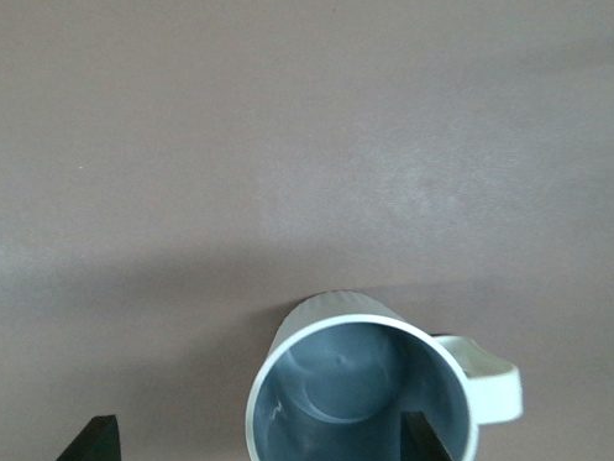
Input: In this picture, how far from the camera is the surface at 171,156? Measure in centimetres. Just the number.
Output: 26.4
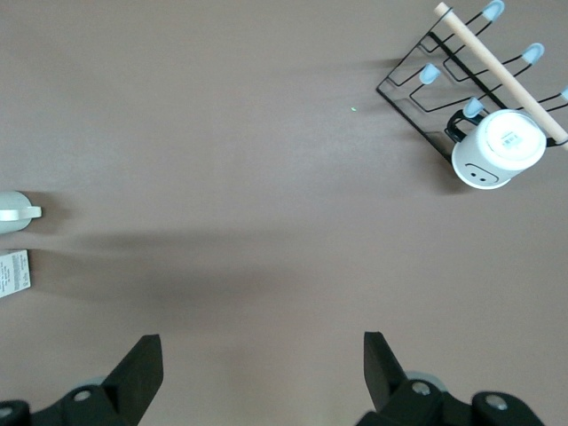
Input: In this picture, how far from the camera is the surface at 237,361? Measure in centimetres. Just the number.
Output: 66.5
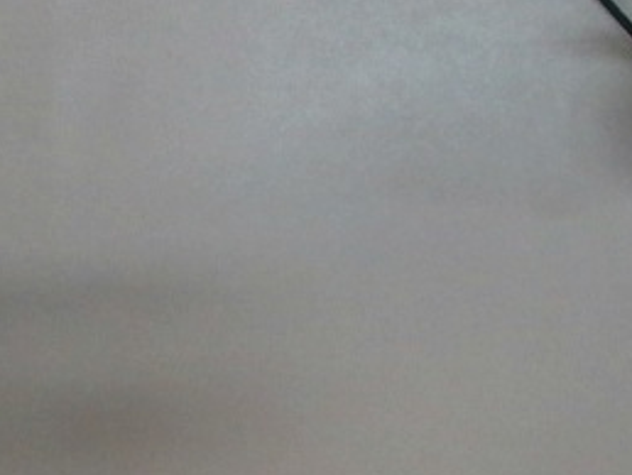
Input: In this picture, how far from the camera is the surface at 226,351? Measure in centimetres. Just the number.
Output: 62.6
